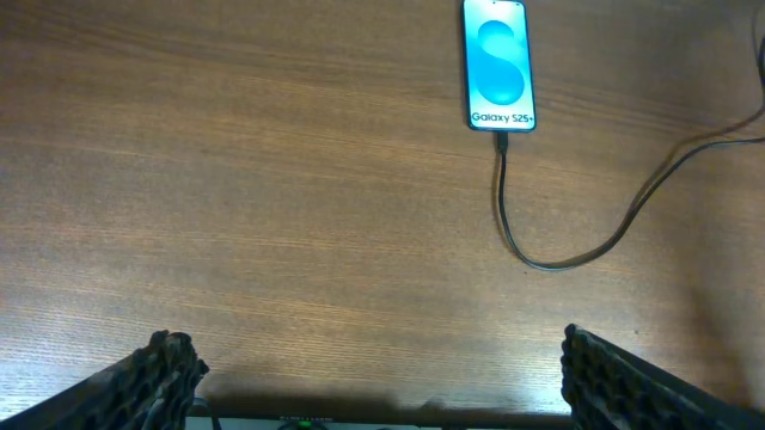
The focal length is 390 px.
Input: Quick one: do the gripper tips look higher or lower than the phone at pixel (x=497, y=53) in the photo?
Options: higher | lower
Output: lower
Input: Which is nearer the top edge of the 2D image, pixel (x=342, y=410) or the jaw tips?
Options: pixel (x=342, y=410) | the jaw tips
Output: the jaw tips
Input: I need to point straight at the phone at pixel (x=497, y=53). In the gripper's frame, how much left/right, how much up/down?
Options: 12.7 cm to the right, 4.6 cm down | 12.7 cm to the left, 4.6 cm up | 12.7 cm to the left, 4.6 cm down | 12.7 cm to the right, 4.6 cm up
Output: 12.7 cm to the right, 4.6 cm up
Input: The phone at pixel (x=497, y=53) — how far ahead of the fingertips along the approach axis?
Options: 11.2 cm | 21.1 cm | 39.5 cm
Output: 39.5 cm
